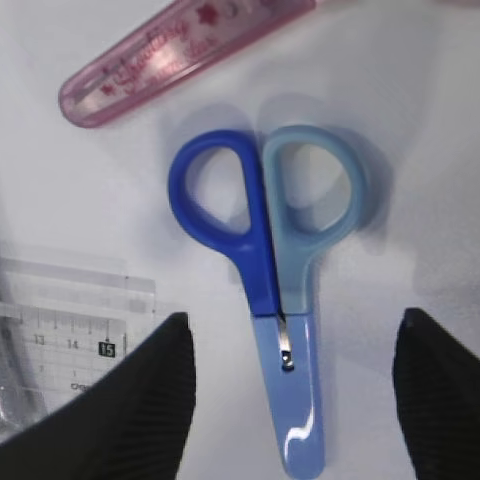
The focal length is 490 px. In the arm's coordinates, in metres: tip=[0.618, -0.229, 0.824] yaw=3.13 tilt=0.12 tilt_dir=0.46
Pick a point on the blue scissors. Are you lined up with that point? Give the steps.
Blue scissors: pixel (275, 301)
Where the gripper would land: (297, 279)
Gap right in the picture: about -0.006 m
Gap up in the picture: about -0.009 m
Picture right, in the arm's axes = (cos(yaw), sin(yaw)) = (cos(3.13), sin(3.13)) = (-1.000, 0.012)
Picture up, in the arm's axes = (-sin(yaw), cos(yaw)) = (-0.012, -1.000)
Move = gap right * picture right + gap up * picture up = -0.006 * (-1.000, 0.012) + (-0.009) * (-0.012, -1.000) = (0.006, 0.009) m
Target = tip + move = (0.618, -0.229) + (0.006, 0.009) = (0.624, -0.220) m
Length of the move = sqrt(0.006^2 + 0.009^2) = 0.011 m
Lined up (within 0.02 m)? 0.011 < 0.02, so yes
